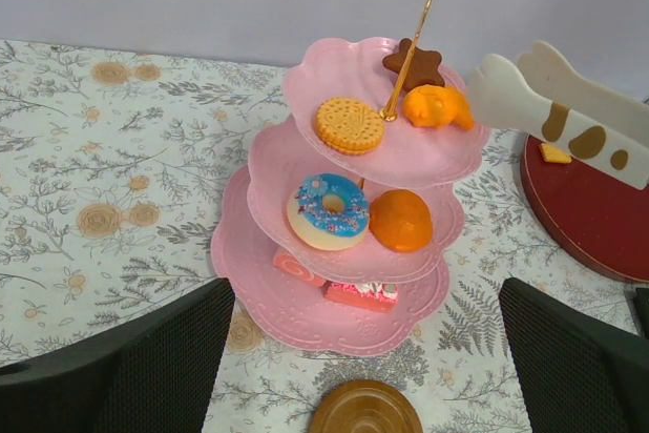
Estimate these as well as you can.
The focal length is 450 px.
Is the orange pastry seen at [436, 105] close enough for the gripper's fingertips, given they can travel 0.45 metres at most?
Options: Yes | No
Yes
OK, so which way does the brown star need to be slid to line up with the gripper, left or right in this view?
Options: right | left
left
